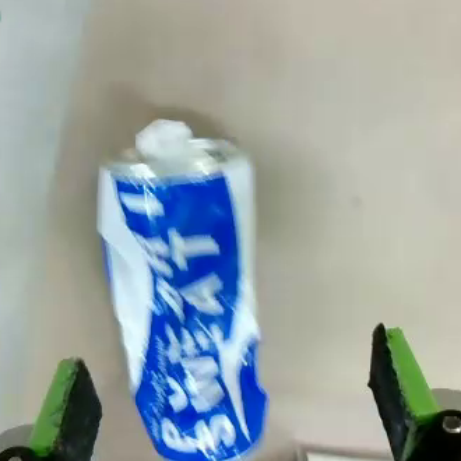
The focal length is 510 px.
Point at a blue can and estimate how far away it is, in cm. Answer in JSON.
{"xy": [180, 301], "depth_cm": 17.5}
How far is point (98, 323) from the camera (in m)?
0.228
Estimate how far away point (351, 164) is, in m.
0.214
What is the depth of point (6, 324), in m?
1.182
